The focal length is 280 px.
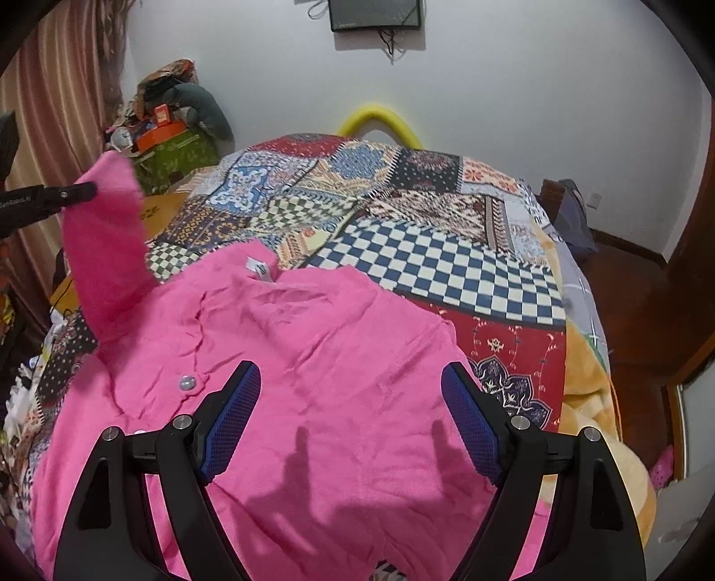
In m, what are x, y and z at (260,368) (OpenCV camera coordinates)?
(-0.067, 0.055, 0.199)

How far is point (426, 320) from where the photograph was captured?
208 millimetres

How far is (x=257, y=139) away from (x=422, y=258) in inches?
60.54

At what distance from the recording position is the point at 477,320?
0.216 meters

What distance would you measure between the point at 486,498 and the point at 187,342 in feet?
0.885

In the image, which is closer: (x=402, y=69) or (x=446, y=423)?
(x=446, y=423)

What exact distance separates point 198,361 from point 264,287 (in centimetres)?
8.7

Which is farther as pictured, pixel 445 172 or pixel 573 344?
pixel 445 172

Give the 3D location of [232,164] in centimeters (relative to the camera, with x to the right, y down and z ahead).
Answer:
(-30.0, -34.4, 61.1)

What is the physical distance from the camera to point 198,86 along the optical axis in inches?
40.50

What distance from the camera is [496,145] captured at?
1.065 m

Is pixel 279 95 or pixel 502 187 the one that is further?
pixel 279 95

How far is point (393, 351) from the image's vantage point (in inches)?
7.48

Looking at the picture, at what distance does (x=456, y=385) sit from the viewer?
96 millimetres

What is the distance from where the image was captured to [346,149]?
597mm

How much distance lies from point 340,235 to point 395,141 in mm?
1166

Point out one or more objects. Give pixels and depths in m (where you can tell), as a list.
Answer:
- patchwork bedspread [447,268]: 0.260 m
- dark screen [375,15]
- white neck label [259,269]: 0.244 m
- pearly button [187,382]: 0.183 m
- small garment [312,357]: 0.192 m
- yellow curved headboard rail [375,111]: 1.107 m

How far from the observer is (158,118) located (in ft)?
3.214
